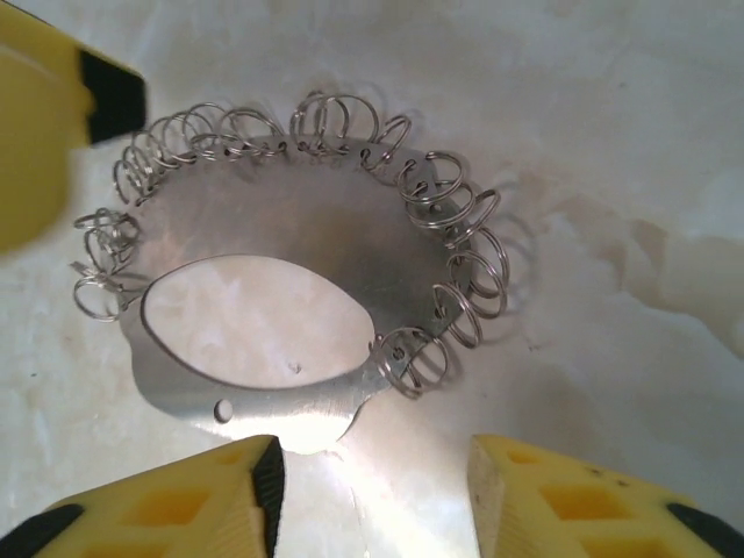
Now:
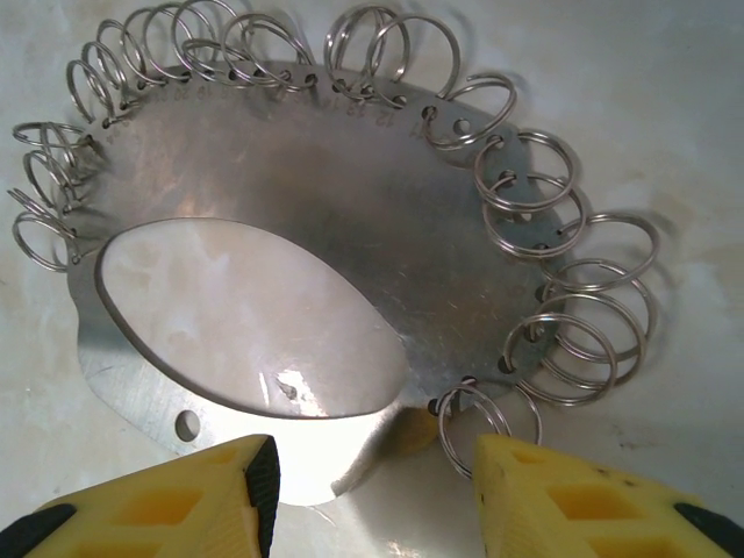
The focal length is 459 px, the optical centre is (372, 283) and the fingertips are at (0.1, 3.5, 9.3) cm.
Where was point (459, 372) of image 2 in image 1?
[410, 325]
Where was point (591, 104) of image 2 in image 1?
[470, 124]
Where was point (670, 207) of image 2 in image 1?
[531, 180]
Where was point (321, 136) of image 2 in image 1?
[294, 183]
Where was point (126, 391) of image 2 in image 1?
[174, 397]
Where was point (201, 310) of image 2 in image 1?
[224, 324]
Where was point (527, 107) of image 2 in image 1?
[427, 136]
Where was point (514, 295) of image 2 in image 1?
[438, 265]
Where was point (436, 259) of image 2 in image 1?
[383, 252]
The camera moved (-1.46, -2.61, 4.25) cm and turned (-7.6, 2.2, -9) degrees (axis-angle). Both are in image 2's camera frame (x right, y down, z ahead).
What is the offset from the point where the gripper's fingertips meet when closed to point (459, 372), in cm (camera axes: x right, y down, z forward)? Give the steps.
Same point in image 1: (410, 325)
Lens distortion: small
Corrected for the turn = (410, 325) rotated by (7.6, -2.2, 9) degrees = (390, 268)
Disparity in y = 268 - 372 = -104 px
Pixels from centre = 268 - 283 = -15 px
Depth = (focal length * move down - pixels from centre * move ahead) / disparity = (459 * (-2.61) - (-15) * 4.25) / (-104) = (-1197.99 - (-63.75)) / (-104) = -1134.24 / (-104) = 10.9 cm
Right of the camera = (x - centre x) * depth / focal length = (459 - 372) * 10.9 / 459 = 2.1 cm
Down from the camera = (y - centre y) * depth / focal length = (372 - 283) * 10.9 / 459 = 2.1 cm
From the fingertips = (right, down, depth) - fingertips = (2.1, 2.1, 10.9) - (0.1, 3.5, 9.3) = (2.0, -1.4, 1.6) cm
Would the fingertips close on that exact spot? no
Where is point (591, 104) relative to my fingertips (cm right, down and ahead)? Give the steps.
Same point in image 1: (470, 124)
Lens distortion: small
Corrected for the turn = (470, 124) rotated by (7.6, -2.2, 9) degrees = (486, 71)
Disparity in x = 486 - 591 = -105 px
Pixels from centre = 486 - 372 = 114 px
Depth = (focal length * move right - pixels from centre * move ahead) / disparity = (459 * (-1.46) - 114 * 4.25) / (-105) = (-670.14 - 484.5) / (-105) = -1154.64 / (-105) = 11.0 cm
Right of the camera = (x - centre x) * depth / focal length = (591 - 372) * 11.0 / 459 = 5.2 cm
Down from the camera = (y - centre y) * depth / focal length = (104 - 283) * 11.0 / 459 = -4.3 cm
From the fingertips = (right, down, depth) - fingertips = (5.2, -4.3, 11.0) - (0.1, 3.5, 9.3) = (5.1, -7.8, 1.7) cm
Would the fingertips close on that exact spot? no
